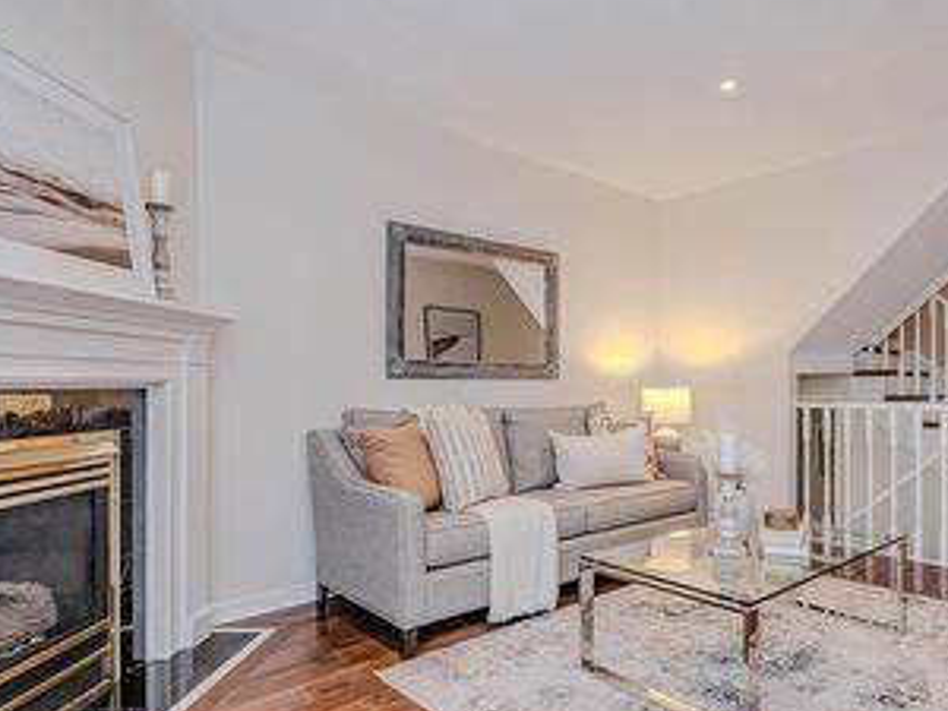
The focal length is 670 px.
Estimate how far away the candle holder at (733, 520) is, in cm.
238.1
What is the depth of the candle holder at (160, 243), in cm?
237.9
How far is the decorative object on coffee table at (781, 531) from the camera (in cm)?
244.7
